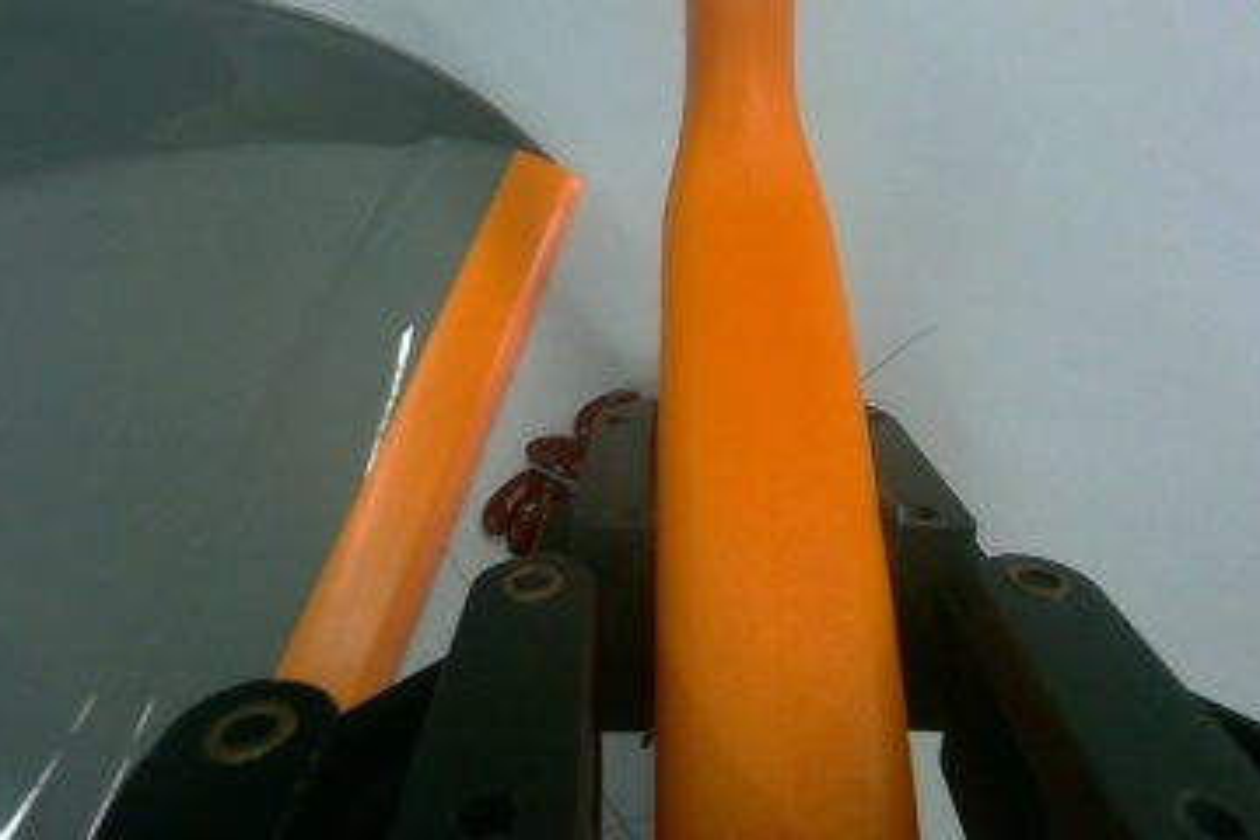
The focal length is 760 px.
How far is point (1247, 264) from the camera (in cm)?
19.0
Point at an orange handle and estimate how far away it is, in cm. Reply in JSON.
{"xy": [782, 743], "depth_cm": 6.5}
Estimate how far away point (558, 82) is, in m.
0.198
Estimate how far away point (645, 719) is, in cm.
7.8
